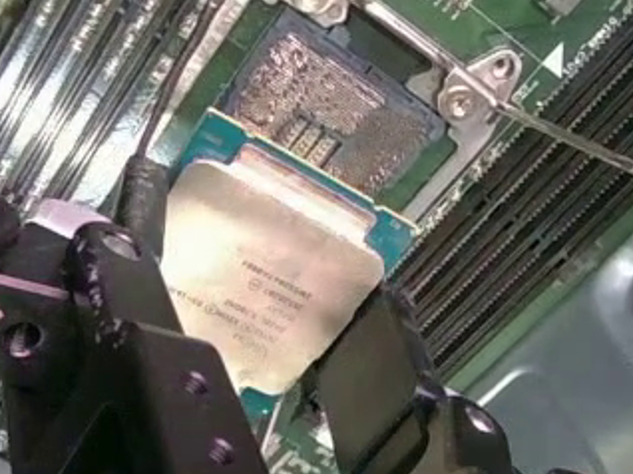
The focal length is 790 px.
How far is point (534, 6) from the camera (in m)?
0.19
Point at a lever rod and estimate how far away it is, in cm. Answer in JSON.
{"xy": [608, 158], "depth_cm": 20.5}
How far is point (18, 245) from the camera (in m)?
0.11
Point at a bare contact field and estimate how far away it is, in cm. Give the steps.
Position in the image: (327, 98)
Edge pixels: (249, 56), (414, 166)
Size in pixels = √((414 - 249)² + (166 - 56)²) = 198 px
Actual size ≈ 5.2 cm
Depth = focal length × actual size / size in pixels = 790 × 5.2 / 198 = 20.7 cm
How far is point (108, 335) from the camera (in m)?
0.09
